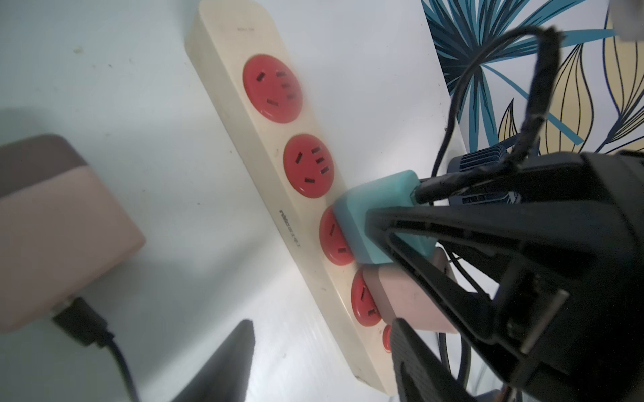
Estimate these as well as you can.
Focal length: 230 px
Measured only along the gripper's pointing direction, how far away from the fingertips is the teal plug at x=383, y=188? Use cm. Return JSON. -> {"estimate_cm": 4.5}
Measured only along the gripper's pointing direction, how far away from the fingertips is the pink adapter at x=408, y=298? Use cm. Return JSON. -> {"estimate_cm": 2.6}
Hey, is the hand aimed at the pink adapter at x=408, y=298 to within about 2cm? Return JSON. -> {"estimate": false}
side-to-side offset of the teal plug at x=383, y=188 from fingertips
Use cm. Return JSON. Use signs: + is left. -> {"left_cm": -3.2}
